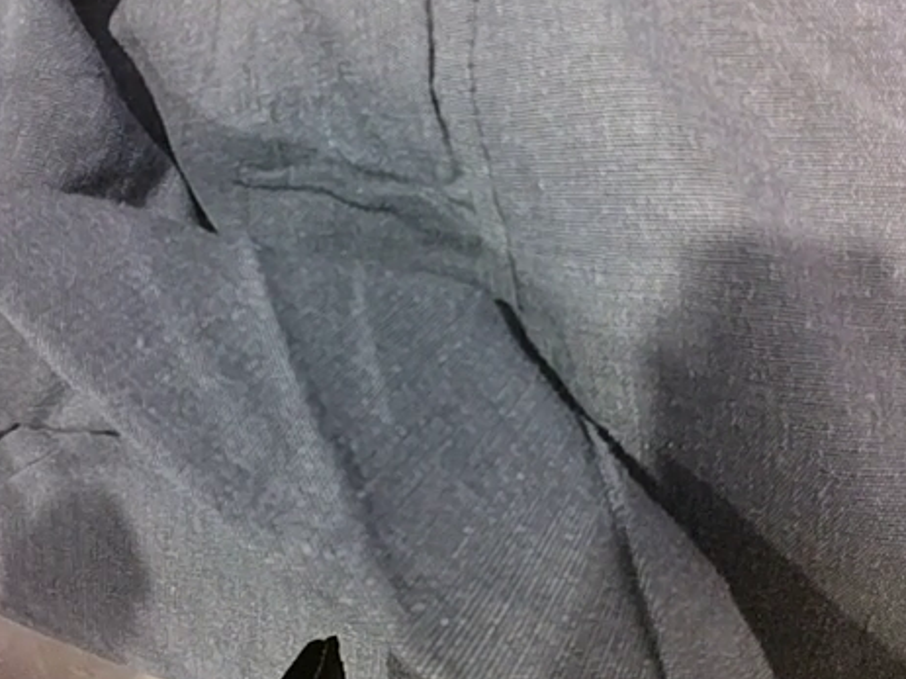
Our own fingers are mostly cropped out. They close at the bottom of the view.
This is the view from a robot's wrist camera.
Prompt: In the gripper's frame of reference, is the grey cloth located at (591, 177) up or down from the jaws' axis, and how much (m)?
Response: The gripper should go 0.071 metres up.

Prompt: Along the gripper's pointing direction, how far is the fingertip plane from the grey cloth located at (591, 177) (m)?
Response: The grey cloth located at (591, 177): 0.013 metres.

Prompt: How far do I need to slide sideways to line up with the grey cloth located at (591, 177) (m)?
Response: That's 0.016 metres to the right.

